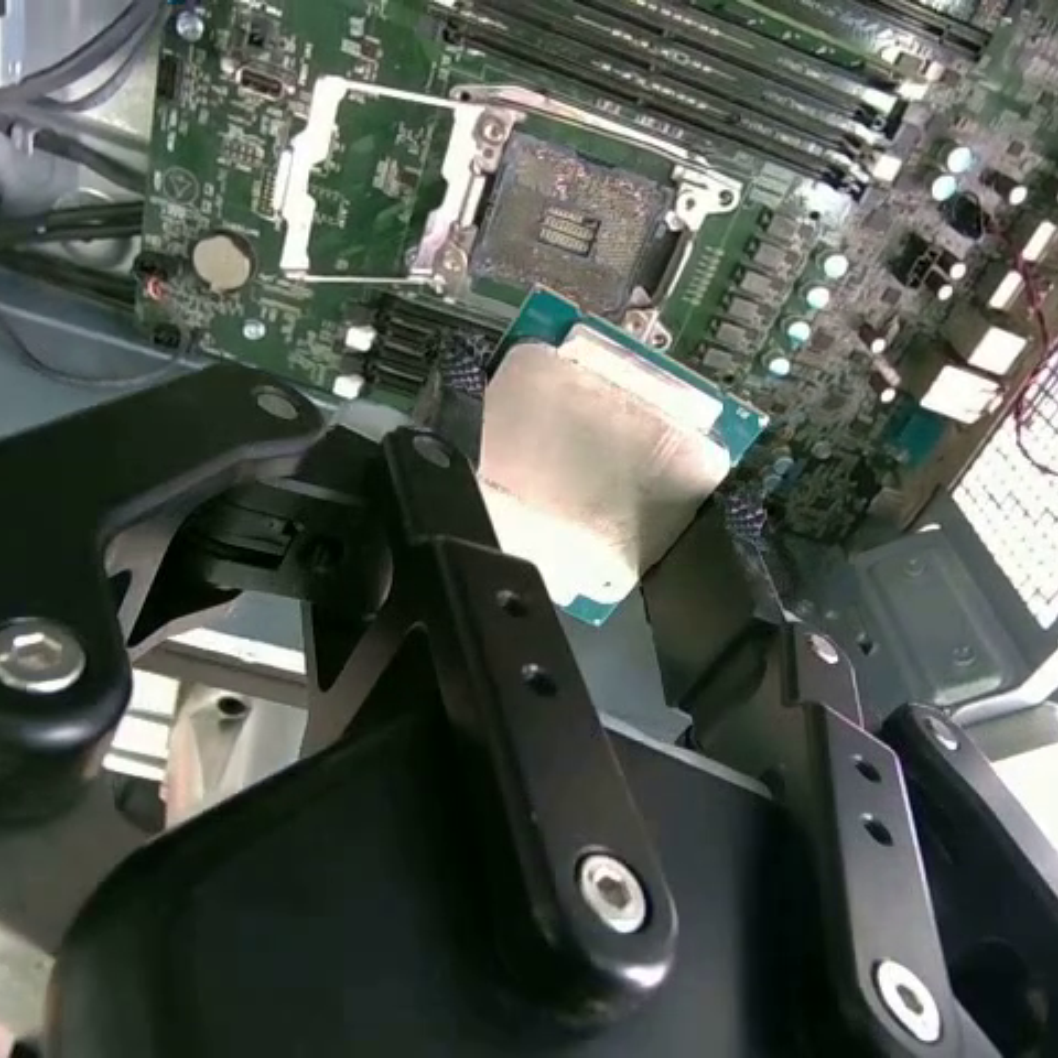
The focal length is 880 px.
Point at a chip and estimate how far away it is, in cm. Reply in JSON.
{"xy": [571, 225], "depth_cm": 30.3}
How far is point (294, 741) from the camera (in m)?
0.402
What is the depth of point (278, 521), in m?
0.102
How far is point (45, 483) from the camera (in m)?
0.076
